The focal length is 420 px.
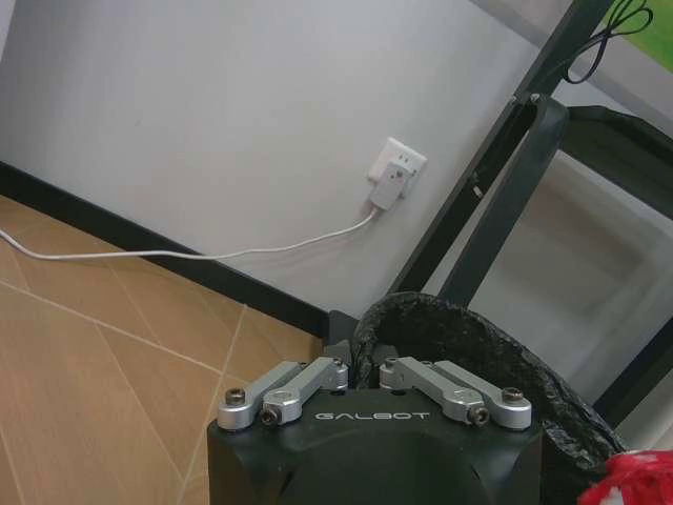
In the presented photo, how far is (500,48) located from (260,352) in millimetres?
687

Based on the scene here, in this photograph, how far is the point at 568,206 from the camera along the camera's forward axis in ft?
2.722

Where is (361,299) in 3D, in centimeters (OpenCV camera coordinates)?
(5.0, 8.2, 88.2)

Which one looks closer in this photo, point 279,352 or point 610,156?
point 610,156

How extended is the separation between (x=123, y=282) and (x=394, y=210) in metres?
0.515

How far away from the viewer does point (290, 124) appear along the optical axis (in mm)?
752

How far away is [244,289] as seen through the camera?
33.77 inches

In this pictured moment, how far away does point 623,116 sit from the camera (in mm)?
478

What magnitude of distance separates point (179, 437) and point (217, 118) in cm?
52.7

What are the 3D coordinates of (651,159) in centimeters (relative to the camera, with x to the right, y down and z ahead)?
(40.0, -12.9, 52.4)

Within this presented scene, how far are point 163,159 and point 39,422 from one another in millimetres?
483

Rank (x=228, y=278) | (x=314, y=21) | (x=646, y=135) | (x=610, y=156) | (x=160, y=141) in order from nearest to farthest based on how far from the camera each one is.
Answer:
1. (x=646, y=135)
2. (x=610, y=156)
3. (x=314, y=21)
4. (x=160, y=141)
5. (x=228, y=278)

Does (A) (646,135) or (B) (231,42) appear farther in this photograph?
(B) (231,42)

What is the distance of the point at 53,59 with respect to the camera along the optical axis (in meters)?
0.698

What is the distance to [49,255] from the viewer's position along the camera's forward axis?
2.249ft

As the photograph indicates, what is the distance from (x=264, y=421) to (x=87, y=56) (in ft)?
2.591

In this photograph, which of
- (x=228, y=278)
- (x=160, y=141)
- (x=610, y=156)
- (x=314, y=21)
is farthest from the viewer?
(x=228, y=278)

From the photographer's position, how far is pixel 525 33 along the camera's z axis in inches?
28.10

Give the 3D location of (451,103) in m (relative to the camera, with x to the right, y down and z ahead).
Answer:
(0.207, -0.285, 0.750)

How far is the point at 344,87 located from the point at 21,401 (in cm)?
64.7

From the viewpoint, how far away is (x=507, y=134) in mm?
643

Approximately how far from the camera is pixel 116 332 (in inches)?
24.13

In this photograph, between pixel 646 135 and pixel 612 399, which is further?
pixel 612 399
